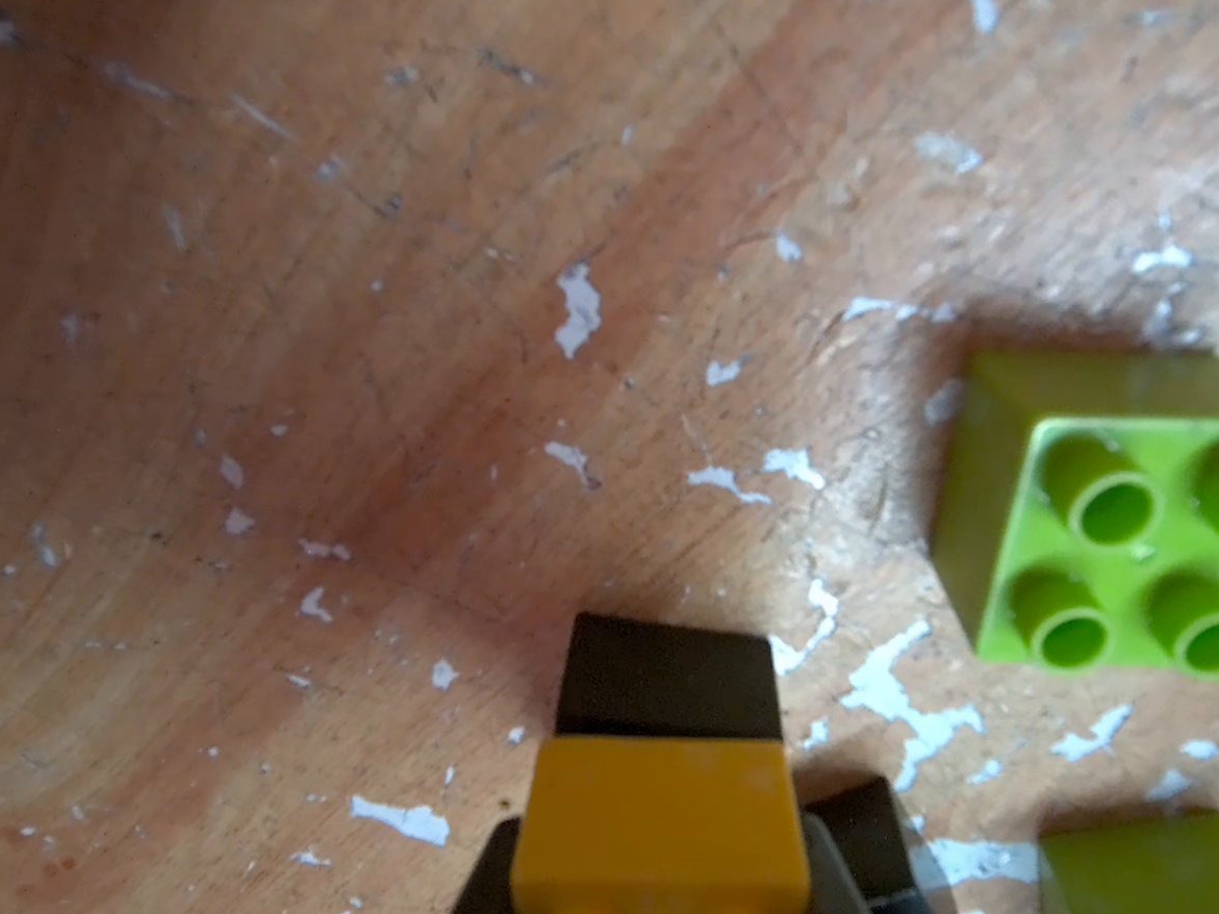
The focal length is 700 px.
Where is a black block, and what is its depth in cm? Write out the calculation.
Position in the image: (657, 680)
Opposite edges: (565, 674), (776, 680)
Apparent span = sqrt((776 - 565)^2 + (680 - 674)^2) = 211 px
Actual span ≈ 3.0 cm
Distance = focal length * actual span / apparent span = 700 * 3.0 / 211 = 10.0 cm
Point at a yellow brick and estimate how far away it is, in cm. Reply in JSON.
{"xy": [657, 884], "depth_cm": 7.2}
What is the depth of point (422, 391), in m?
0.091
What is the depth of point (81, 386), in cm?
9.3
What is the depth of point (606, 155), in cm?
7.8
